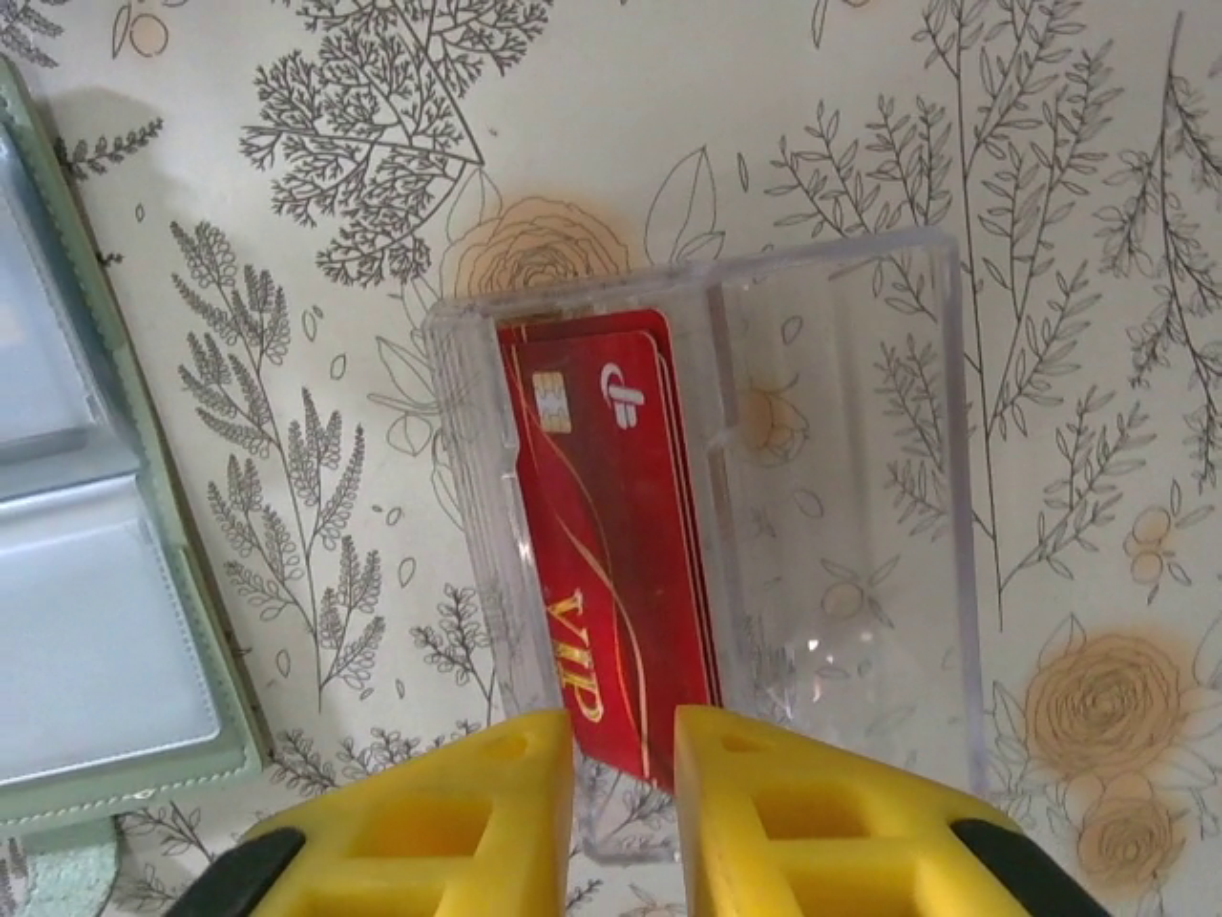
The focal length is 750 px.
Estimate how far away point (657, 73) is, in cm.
15.1
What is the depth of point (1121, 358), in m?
0.169
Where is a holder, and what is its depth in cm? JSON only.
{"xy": [96, 575], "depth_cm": 15.8}
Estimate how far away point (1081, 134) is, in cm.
15.8
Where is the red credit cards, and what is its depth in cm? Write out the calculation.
Pixel: (611, 537)
Endpoints: (581, 318), (646, 780)
Span in pixels = √((646 - 581)² + (780 - 318)²) = 467 px
Physical span ≈ 8.8 cm
Depth = focal length × physical span / span in pixels = 750 × 8.8 / 467 = 14.1 cm
